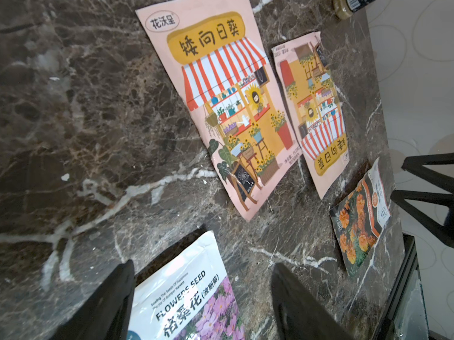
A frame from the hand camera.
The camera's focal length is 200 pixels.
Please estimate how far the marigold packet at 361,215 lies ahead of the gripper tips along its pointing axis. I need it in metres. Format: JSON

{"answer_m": 0.187}

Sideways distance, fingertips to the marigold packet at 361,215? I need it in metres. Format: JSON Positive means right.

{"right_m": 0.258}

